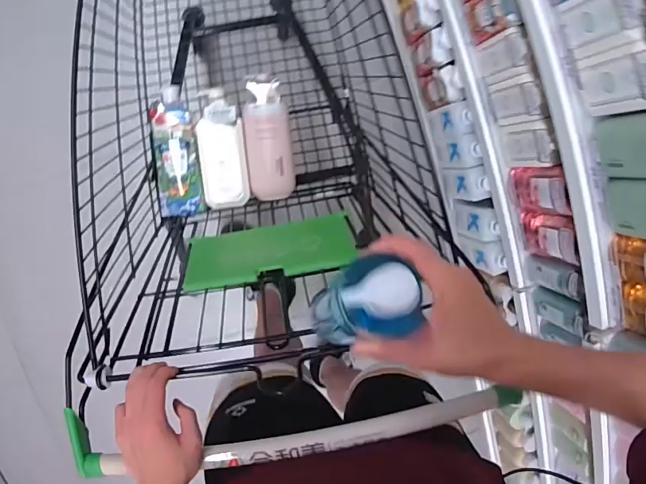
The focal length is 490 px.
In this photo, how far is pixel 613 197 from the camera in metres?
0.618

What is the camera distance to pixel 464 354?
0.359m

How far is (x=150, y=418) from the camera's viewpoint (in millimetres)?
458

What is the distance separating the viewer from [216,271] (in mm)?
711

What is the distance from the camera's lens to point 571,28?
0.573m

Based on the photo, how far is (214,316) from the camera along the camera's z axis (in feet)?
3.681

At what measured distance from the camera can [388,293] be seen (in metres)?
0.338

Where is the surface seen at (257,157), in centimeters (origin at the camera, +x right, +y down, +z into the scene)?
(-12.4, -15.7, 90.3)

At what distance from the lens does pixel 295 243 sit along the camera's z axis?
0.729 m

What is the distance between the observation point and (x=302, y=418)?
734 millimetres

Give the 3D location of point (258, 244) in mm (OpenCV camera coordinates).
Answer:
(-99, 4, 747)
